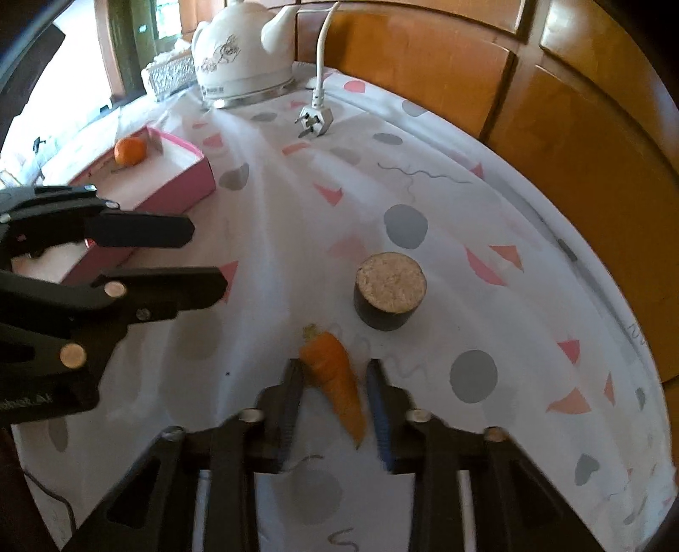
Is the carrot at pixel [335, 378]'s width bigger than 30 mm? no
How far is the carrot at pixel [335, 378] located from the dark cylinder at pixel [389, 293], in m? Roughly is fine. I'd say 0.05 m.
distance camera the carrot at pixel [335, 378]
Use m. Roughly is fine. It's 0.11 m away.
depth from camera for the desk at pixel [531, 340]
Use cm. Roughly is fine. Roughly 12 cm.
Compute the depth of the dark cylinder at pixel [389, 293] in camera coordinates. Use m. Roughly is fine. The depth is 0.12 m.
